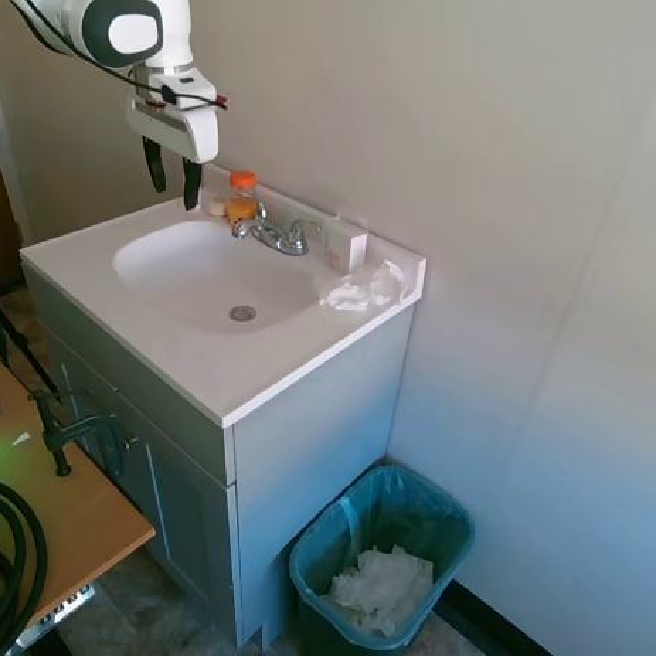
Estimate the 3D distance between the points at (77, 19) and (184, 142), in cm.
20.5
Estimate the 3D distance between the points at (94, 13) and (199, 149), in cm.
21.0
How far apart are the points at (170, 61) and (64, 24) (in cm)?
13.9
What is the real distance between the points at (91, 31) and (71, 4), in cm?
4.7
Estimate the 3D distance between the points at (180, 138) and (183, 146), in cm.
1.3
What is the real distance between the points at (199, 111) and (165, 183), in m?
0.201
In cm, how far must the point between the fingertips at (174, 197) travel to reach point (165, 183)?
4.2
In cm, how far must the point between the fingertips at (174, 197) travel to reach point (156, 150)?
8.0
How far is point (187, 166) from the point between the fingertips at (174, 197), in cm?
9.7
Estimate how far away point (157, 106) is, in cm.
81.9
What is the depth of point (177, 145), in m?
0.838
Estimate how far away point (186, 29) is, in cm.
76.9
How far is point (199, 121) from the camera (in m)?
0.789
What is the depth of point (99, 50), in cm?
69.1
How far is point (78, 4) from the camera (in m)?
0.677
